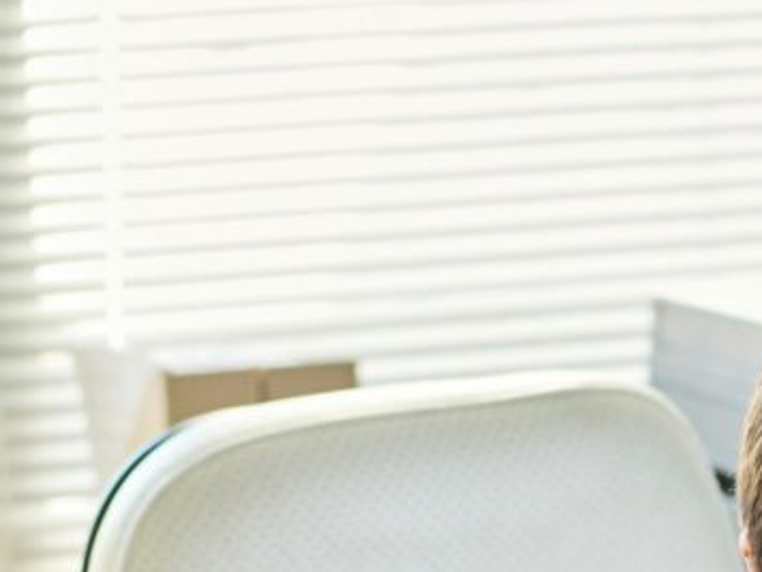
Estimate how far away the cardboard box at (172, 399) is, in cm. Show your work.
Edges: (83, 415), (357, 363)
Real size ~ 21.1 cm
Apparent size = sqrt((357 - 83)**2 + (415 - 363)**2) = 279 px
Focal length ~ 5120 px
Depth = focal length * real size / apparent size = 5120 * 21.1 / 279 = 387.2 cm
